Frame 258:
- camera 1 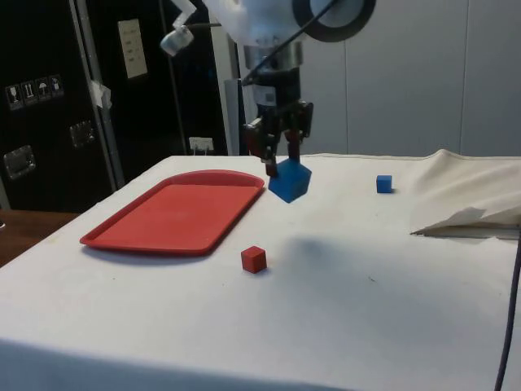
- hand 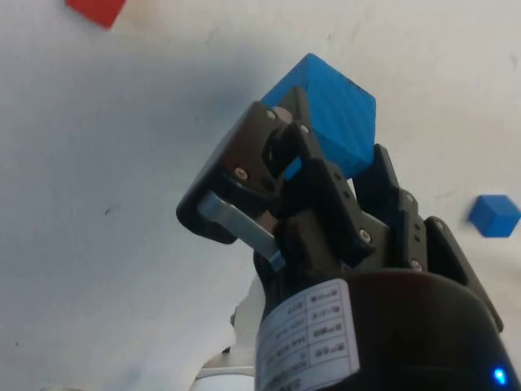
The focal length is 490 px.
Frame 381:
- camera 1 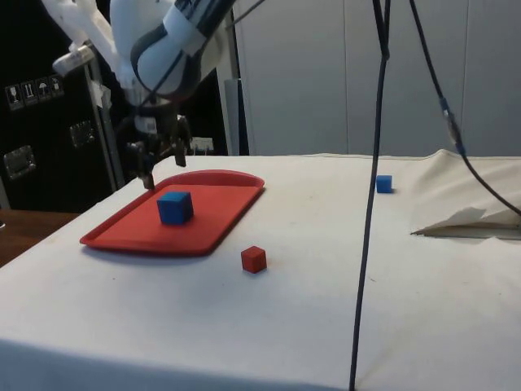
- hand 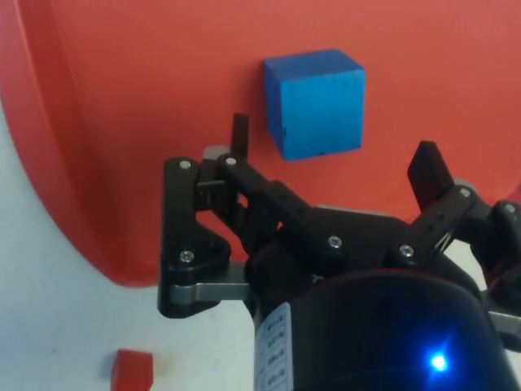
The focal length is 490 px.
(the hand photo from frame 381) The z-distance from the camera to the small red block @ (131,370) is 0.408 meters.
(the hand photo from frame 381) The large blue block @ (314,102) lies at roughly 0.277 meters from the camera.
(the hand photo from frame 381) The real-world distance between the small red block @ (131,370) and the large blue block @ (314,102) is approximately 0.270 meters.
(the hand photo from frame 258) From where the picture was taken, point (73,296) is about 0.486 meters away.
